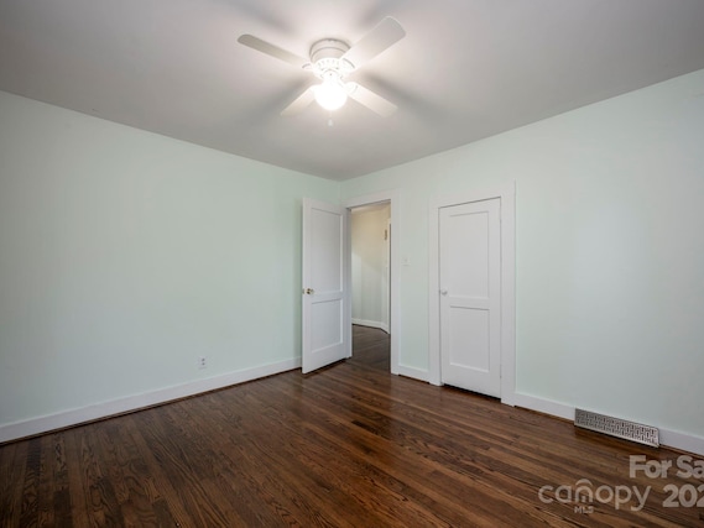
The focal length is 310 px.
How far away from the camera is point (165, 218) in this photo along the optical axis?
301 cm

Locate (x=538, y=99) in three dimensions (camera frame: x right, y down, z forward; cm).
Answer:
(143, -125, 229)

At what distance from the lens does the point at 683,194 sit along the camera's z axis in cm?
202

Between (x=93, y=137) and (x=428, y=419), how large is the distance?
368cm

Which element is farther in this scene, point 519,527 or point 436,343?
point 436,343

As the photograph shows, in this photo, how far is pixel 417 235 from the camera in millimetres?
3565

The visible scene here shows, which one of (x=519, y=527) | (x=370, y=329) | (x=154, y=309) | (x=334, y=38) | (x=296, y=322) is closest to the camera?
(x=519, y=527)

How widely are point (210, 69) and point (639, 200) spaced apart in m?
3.12

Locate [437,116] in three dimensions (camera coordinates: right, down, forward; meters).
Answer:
(0.73, -1.25, 2.57)

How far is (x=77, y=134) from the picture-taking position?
8.50 ft

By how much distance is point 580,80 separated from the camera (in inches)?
81.2

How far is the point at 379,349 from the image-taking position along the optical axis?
484 centimetres

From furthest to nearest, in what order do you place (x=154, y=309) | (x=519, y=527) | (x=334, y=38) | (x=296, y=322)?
1. (x=296, y=322)
2. (x=154, y=309)
3. (x=334, y=38)
4. (x=519, y=527)

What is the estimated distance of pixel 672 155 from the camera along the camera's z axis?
6.76ft

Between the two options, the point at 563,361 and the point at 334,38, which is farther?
the point at 563,361

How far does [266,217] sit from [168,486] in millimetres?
2704

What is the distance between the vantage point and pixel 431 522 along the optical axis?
1480 mm

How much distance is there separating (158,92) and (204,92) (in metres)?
0.33

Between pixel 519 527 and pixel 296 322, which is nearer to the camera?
pixel 519 527

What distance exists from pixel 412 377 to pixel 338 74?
3.10 meters

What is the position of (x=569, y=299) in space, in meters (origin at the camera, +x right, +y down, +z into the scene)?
(1.81, 0.30, 2.49)

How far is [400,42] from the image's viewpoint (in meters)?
1.74

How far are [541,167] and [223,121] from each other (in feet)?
9.26
